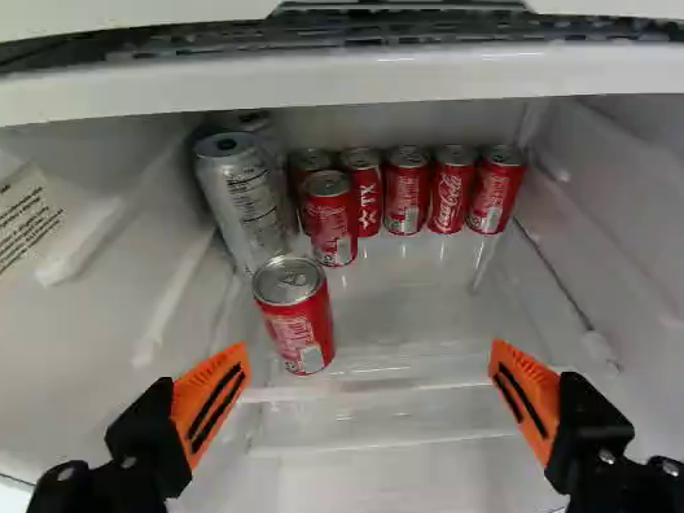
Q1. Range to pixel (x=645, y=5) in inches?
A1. ~3.9in.

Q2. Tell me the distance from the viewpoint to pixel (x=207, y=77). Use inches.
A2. ~4.8in.

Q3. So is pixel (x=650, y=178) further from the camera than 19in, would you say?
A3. No.

